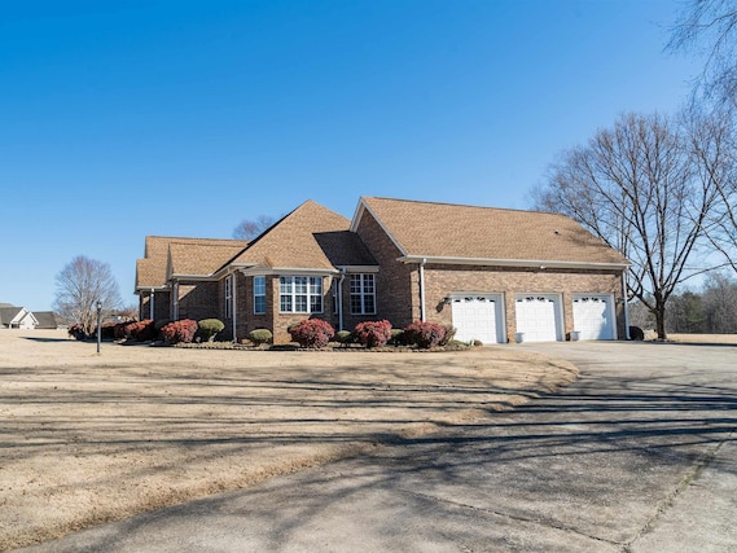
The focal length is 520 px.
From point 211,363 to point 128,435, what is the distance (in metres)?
8.52

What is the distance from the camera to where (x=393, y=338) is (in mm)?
20137

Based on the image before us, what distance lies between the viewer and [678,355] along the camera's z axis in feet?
56.6

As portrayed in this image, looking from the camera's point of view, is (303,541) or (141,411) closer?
(303,541)

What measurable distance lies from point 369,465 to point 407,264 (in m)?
16.2

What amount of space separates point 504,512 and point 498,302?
19.7 m

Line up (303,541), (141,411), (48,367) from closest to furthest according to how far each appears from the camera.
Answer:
(303,541), (141,411), (48,367)

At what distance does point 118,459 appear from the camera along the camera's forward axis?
5.60 m

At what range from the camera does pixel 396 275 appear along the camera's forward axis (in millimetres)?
22304

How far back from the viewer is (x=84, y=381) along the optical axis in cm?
1094

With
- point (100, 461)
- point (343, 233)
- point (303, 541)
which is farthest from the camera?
point (343, 233)

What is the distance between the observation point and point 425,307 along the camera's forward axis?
21.5 metres

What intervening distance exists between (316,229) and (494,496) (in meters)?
21.6

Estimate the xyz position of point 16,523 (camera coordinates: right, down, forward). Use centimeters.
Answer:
(-274, 192, 397)

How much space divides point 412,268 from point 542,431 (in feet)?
47.8

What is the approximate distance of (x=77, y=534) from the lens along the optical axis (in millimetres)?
3871

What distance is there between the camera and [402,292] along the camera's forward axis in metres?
21.9

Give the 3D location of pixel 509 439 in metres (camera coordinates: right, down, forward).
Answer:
(1.83, 2.12, 6.87)

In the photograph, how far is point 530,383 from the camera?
11437 millimetres

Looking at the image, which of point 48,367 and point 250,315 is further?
point 250,315

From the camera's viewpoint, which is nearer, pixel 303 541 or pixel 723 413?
pixel 303 541

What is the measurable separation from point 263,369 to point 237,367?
0.98 metres

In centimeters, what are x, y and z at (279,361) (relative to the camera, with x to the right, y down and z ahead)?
(-264, 252, 1530)
